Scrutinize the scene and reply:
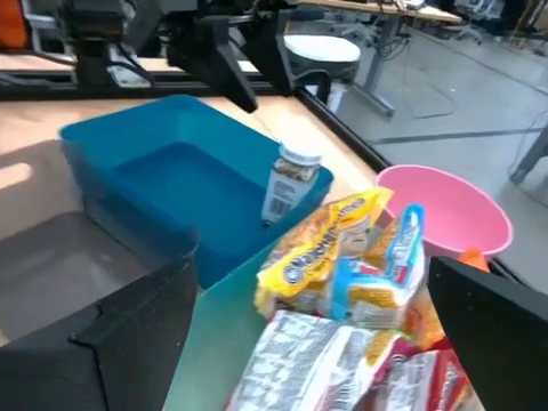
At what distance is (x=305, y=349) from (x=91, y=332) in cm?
19.1

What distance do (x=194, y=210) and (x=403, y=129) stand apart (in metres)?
2.58

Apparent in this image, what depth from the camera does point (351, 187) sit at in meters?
0.52

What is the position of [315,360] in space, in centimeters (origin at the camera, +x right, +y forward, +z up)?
(2.5, 22.2, -9.3)

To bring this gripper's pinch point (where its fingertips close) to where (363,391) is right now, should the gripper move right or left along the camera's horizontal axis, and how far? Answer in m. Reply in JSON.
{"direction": "right", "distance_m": 0.037}

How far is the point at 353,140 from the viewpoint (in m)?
0.60

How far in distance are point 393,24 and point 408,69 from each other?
4.465 feet

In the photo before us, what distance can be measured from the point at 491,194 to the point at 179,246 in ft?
7.87

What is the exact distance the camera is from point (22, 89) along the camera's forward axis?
530 mm

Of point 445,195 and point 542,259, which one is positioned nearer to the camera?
point 445,195

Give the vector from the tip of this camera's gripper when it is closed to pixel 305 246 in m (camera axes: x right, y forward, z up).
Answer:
(0.012, 0.168, -0.011)

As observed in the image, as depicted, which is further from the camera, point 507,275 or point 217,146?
point 217,146

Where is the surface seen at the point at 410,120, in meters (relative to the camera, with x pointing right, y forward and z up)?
(1.061, 2.865, 0.661)

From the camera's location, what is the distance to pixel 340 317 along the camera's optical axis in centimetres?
26.1

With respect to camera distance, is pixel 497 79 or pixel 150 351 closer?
pixel 150 351

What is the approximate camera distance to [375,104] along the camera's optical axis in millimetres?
2972

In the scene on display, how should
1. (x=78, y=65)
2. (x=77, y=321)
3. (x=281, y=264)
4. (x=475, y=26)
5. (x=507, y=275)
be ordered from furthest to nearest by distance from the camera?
1. (x=475, y=26)
2. (x=78, y=65)
3. (x=507, y=275)
4. (x=281, y=264)
5. (x=77, y=321)

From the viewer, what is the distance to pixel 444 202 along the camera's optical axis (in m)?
0.45

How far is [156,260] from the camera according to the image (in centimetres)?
34.3

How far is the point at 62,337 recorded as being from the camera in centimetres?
6.1

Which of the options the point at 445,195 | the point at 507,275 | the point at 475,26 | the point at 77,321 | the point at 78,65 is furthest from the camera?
the point at 475,26

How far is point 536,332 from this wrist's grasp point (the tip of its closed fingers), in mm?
56

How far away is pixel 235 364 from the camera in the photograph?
0.947ft

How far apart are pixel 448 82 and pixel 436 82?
0.16m

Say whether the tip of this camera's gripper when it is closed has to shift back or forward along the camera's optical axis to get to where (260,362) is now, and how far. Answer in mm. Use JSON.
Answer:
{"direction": "forward", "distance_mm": 128}

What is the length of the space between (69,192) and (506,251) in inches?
79.76

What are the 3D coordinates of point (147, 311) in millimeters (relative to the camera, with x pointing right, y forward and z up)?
(-26, 75, -22)
